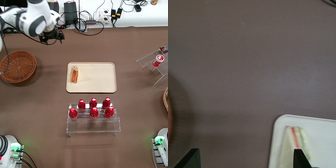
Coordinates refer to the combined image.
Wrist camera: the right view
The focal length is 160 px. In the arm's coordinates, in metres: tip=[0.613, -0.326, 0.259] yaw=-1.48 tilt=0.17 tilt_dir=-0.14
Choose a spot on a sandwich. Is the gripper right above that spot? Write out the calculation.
Sandwich: pixel (287, 159)
Where the gripper would land: (250, 120)
Gap right in the image ~ 0.095 m
Gap up in the image ~ -0.106 m
Image right, in the arm's axes = (cos(yaw), sin(yaw)) = (cos(-1.48), sin(-1.48)) = (0.091, -0.996)
Image up, in the arm's axes = (-sin(yaw), cos(yaw)) = (0.996, 0.091)
Move = gap right * image right + gap up * image up = 0.095 * (0.091, -0.996) + (-0.106) * (0.996, 0.091) = (-0.097, -0.104) m
New position = tip + move = (0.613, -0.326) + (-0.097, -0.104) = (0.516, -0.430) m
Distance to move = sqrt((-0.097)**2 + (-0.104)**2) = 0.142 m
Lined up (within 0.02 m)? 0.142 >= 0.02, so no
